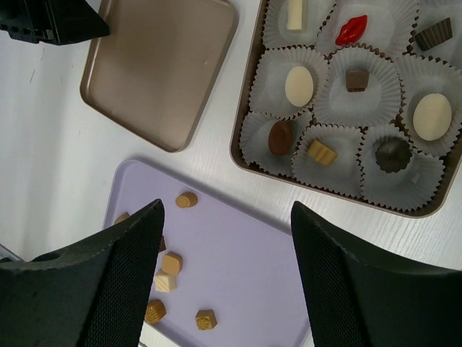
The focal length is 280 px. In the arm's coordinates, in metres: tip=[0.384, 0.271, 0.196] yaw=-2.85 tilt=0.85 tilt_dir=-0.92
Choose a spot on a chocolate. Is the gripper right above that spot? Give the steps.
Chocolate: at (393, 155)
Where the gripper would land: (279, 181)
Offset right in the image: about 0.097 m
Offset up in the image: about 0.025 m
Image right, in the arm's axes = (cos(yaw), sin(yaw)) = (cos(-2.85), sin(-2.85)) = (-0.958, -0.287)
Image up, in the arm's axes = (-sin(yaw), cos(yaw)) = (0.287, -0.958)
Move = offset right * image right + offset up * image up = 0.097 * (-0.958, -0.287) + 0.025 * (0.287, -0.958) = (-0.086, -0.052) m
Goal = tip + move = (0.384, 0.271) + (-0.086, -0.052) = (0.298, 0.219) m
Length of the move = sqrt((-0.086)^2 + (-0.052)^2) = 0.100 m
Lined up (within 0.02 m)? 0.100 >= 0.02, so no
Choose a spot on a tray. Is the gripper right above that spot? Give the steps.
Tray: at (240, 272)
Where the gripper would land: (279, 181)
Offset right in the image: about -0.057 m
Offset up in the image: about -0.122 m
Image right, in the arm's axes = (cos(yaw), sin(yaw)) = (cos(-2.85), sin(-2.85)) = (-0.958, -0.287)
Image up, in the arm's axes = (-sin(yaw), cos(yaw)) = (0.287, -0.958)
Move = offset right * image right + offset up * image up = -0.057 * (-0.958, -0.287) + (-0.122) * (0.287, -0.958) = (0.020, 0.133) m
Goal = tip + move = (0.384, 0.271) + (0.020, 0.133) = (0.404, 0.404) m
Length of the move = sqrt(0.020^2 + 0.133^2) = 0.134 m
Lined up (within 0.02 m)? 0.134 >= 0.02, so no
